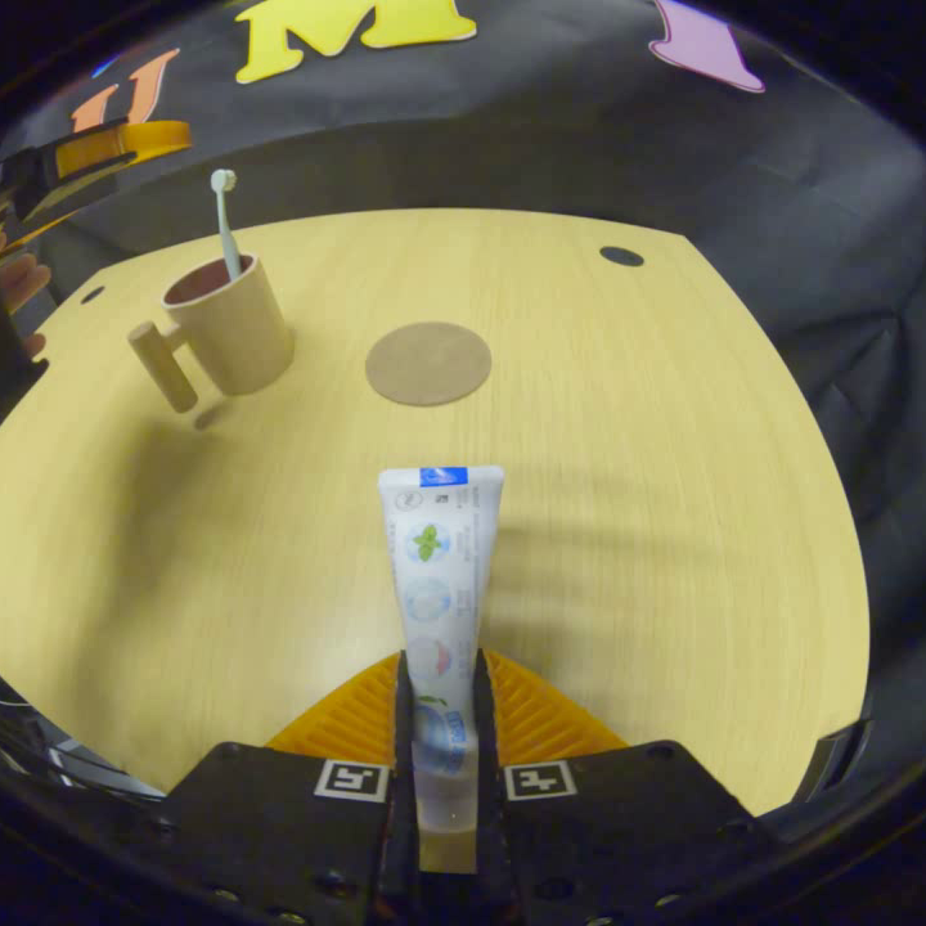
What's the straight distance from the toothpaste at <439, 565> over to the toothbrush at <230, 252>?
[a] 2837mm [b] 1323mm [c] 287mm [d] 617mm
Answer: [c]
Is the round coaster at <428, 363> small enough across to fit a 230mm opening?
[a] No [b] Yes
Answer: [b]
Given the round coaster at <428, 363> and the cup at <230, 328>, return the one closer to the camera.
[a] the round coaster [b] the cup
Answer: [b]
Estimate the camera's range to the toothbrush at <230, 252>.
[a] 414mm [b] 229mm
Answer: [b]
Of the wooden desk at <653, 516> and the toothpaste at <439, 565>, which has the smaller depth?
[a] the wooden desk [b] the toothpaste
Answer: [b]
